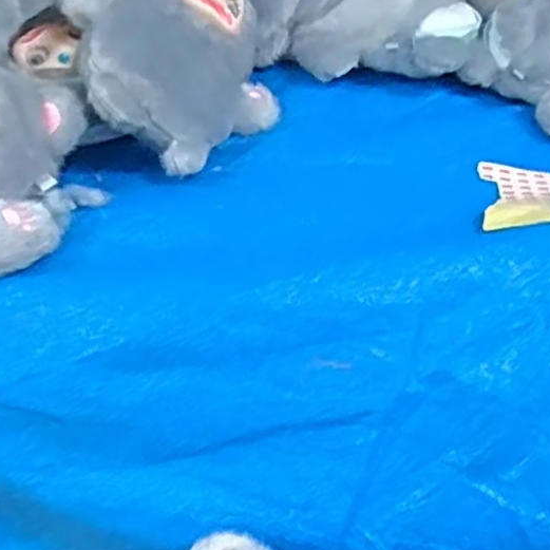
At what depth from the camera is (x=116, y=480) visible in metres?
0.403

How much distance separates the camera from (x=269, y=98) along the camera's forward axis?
21.21 inches

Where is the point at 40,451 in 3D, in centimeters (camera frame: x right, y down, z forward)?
(-12.9, 9.7, 39.9)

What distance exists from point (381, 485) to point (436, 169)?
223 millimetres

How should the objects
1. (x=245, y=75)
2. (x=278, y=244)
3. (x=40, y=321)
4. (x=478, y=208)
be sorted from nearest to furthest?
(x=40, y=321), (x=278, y=244), (x=478, y=208), (x=245, y=75)

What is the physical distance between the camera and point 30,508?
0.423 meters

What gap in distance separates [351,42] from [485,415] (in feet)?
1.018

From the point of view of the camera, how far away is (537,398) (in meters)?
0.393

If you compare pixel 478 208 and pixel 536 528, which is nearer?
pixel 536 528

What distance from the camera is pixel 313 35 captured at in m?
0.570

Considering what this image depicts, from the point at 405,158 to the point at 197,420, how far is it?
0.787ft

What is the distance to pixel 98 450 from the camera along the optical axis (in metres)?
0.396

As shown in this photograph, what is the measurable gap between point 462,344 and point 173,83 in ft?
0.787

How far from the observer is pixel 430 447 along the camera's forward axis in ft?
1.300

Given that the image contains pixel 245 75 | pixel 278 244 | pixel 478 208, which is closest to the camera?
pixel 278 244

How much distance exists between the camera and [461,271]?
0.391 m

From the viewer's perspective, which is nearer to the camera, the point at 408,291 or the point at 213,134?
the point at 408,291

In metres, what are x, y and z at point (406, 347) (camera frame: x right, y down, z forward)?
(0.072, 0.040, 0.389)

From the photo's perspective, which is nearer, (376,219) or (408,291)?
(408,291)

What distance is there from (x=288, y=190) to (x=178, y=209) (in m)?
0.073

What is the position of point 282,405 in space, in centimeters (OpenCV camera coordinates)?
(0.4, 7.1, 39.3)

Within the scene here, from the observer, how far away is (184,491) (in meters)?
0.404

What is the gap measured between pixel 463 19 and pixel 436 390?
1.143ft
